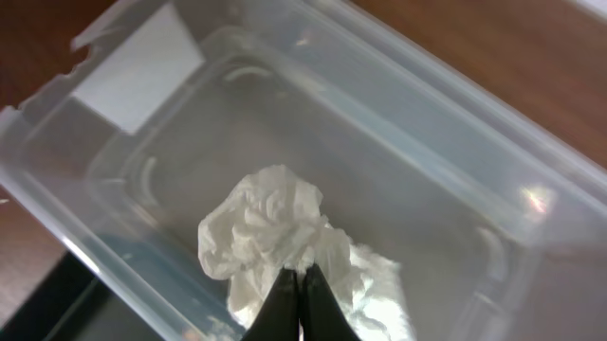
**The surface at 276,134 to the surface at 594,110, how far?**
28.8 centimeters

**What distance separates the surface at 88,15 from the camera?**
29.4 centimeters

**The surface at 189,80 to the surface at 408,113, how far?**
18.9 centimeters

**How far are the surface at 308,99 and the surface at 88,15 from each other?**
23.0 centimeters

